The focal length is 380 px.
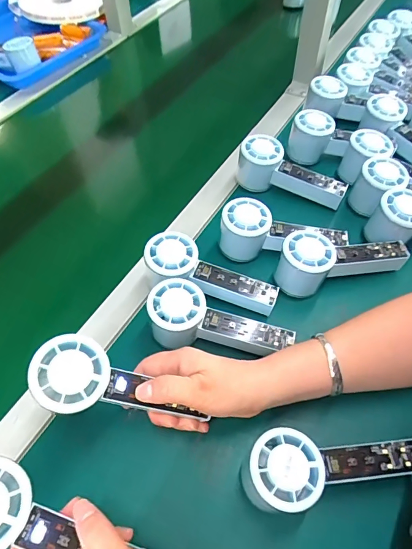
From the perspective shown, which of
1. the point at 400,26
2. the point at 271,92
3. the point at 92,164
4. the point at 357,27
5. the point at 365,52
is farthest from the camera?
the point at 92,164

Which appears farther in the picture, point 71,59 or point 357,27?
point 357,27

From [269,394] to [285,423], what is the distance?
71mm

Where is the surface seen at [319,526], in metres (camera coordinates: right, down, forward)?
(0.098, 0.217, 0.327)

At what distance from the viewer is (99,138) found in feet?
5.139

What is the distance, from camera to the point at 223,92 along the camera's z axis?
1089mm

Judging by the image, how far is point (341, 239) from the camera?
1.490 ft

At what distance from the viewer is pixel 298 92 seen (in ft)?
2.272

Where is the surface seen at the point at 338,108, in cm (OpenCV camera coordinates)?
(21.3, -26.6, 60.8)

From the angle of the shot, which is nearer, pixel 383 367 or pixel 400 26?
pixel 383 367

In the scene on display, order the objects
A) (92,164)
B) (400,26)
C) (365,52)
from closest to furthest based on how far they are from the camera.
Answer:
(365,52) < (400,26) < (92,164)

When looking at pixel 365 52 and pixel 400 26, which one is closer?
pixel 365 52

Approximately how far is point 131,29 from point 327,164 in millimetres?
576

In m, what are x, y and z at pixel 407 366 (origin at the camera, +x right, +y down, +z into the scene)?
(0.184, 0.084, 0.346)

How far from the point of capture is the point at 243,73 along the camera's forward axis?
3.209 feet

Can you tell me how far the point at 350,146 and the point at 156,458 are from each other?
458 mm

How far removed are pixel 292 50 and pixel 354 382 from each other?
0.856 meters

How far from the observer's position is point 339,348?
1.126ft

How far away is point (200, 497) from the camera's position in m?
0.339

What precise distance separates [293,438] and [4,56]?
0.798m

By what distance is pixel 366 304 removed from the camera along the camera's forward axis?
0.453m

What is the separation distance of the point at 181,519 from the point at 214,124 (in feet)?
4.003

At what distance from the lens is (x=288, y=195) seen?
534 millimetres
